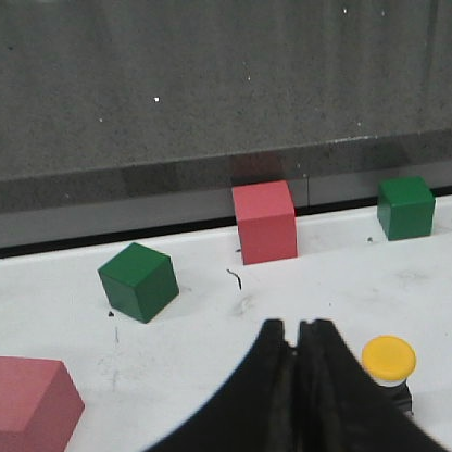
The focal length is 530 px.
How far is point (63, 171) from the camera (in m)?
0.540
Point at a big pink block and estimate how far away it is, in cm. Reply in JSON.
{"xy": [19, 410], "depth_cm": 36.7}
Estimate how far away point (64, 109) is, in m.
0.648
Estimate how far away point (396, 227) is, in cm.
57.5
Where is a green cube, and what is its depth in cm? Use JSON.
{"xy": [137, 279], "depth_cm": 48.0}
